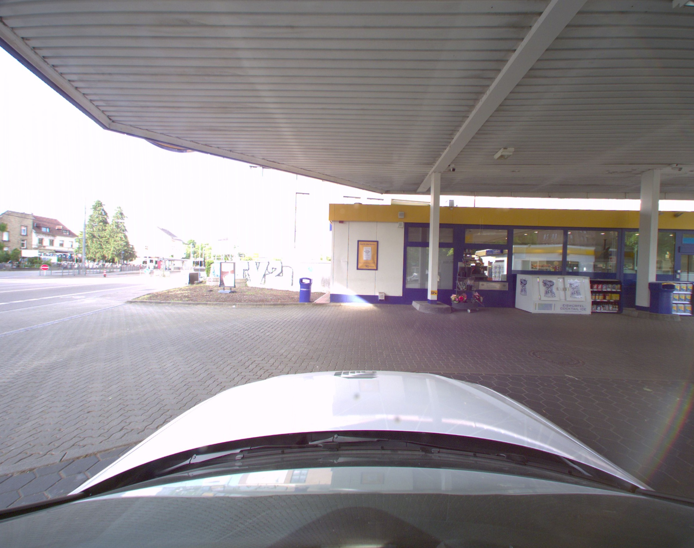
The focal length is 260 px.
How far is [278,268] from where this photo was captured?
653 inches

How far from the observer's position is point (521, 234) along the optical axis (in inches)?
433

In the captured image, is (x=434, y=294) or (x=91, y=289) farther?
(x=91, y=289)

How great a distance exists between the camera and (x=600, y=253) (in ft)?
44.4

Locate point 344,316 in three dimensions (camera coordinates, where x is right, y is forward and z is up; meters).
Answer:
(-0.21, 7.40, -1.24)

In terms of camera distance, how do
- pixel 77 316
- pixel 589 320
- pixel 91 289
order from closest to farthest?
pixel 589 320
pixel 77 316
pixel 91 289

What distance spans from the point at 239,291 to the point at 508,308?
12.5 metres

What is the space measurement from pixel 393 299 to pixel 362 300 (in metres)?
1.12

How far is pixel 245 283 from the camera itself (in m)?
18.8

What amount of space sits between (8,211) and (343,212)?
90105 mm

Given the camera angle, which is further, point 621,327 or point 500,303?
point 500,303

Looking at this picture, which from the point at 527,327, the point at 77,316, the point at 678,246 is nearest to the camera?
the point at 527,327

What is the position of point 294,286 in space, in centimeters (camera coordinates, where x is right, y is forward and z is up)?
(-345, 1565, -84)

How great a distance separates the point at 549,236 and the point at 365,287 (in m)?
8.89

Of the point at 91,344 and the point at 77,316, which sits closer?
the point at 91,344

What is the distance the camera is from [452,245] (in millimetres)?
9286

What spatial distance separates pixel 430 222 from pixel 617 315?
6506 millimetres

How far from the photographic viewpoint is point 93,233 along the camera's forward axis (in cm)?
6253

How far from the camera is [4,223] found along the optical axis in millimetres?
56608

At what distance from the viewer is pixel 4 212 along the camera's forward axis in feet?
186

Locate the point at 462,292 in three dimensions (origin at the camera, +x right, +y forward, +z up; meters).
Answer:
(3.68, 8.60, -0.66)

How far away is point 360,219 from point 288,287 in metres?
8.41

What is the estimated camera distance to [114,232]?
2514 inches
